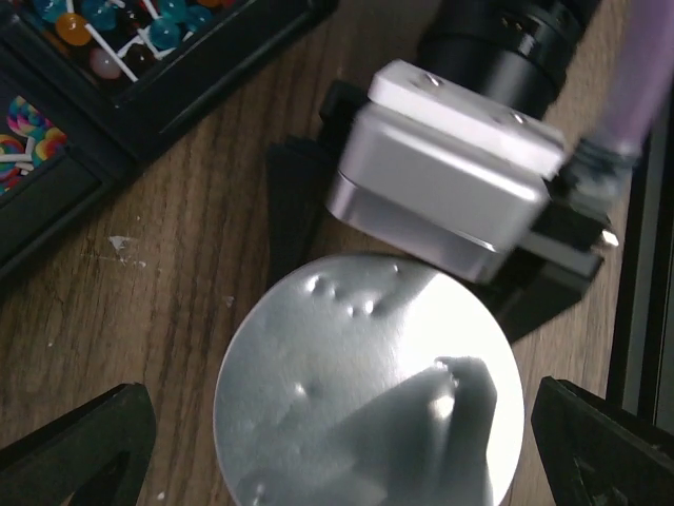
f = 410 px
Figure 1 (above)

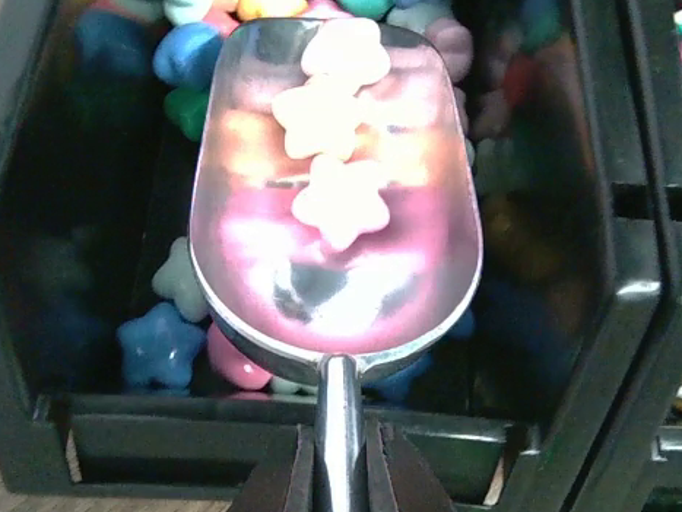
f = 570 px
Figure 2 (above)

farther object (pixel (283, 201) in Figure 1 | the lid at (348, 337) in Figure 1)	pixel (283, 201) in Figure 1
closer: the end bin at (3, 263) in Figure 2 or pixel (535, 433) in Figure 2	the end bin at (3, 263) in Figure 2
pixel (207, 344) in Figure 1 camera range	20.6cm
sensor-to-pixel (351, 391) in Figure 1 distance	10.4cm
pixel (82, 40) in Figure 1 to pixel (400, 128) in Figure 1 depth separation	12.6cm
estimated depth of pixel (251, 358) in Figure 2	10.4cm
